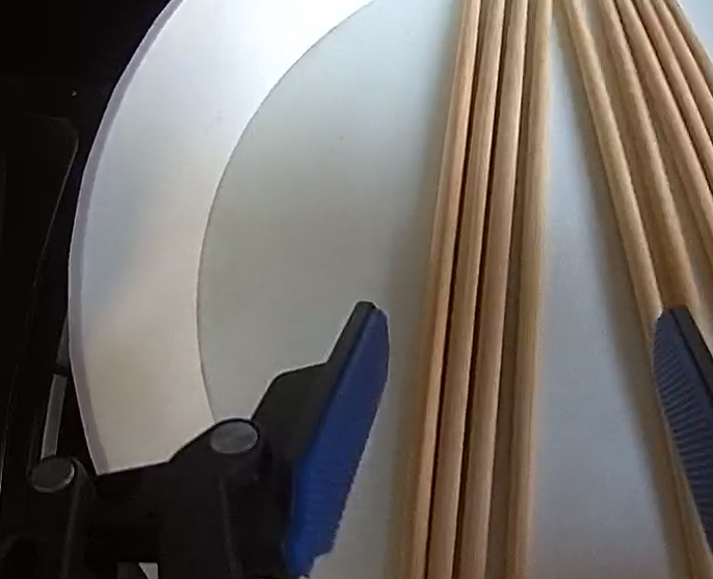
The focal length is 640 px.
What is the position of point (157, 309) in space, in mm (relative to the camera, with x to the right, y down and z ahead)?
(-57, 7, 175)

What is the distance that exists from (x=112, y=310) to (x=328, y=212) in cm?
7.7

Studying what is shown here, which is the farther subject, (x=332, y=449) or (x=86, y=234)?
(x=86, y=234)

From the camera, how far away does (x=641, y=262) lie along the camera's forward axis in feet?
0.583

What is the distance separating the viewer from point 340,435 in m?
0.097

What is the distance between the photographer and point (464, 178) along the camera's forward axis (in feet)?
0.634

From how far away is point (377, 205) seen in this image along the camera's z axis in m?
0.197

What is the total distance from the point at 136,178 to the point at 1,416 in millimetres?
123

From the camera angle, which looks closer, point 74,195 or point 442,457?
point 442,457

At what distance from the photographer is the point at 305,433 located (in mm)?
89

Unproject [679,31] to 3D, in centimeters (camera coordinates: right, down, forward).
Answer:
(11.3, -9.0, 19.2)

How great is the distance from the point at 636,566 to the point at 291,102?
0.596 ft

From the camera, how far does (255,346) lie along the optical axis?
0.192 meters

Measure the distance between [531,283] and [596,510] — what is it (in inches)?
2.75

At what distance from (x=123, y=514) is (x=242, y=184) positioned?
13.9cm

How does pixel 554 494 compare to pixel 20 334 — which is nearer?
pixel 554 494

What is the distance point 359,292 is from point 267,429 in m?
0.102

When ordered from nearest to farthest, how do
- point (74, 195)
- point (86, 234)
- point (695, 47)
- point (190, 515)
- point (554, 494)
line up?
point (190, 515) < point (86, 234) < point (554, 494) < point (695, 47) < point (74, 195)

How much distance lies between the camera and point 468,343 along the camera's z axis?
0.179 meters

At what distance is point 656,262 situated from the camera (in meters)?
0.179

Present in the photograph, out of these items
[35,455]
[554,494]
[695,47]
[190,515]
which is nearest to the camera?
[190,515]

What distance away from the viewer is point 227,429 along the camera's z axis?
0.089 m

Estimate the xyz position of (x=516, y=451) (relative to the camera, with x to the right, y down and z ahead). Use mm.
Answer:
(42, 46, 171)
